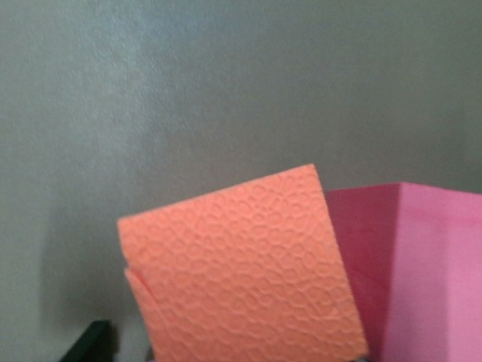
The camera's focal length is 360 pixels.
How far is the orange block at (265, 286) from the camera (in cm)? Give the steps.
Real size ≈ 5.6 cm
Opposite edges: (146, 321), (342, 265)
Size in pixels = √((342 − 146)² + (321 − 265)²) = 204 px
Distance = focal length × real size ÷ size in pixels = 360 × 5.6 ÷ 204 = 9.9 cm
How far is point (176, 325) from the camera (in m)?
0.096
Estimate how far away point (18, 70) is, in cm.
15.1
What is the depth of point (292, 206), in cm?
10.4
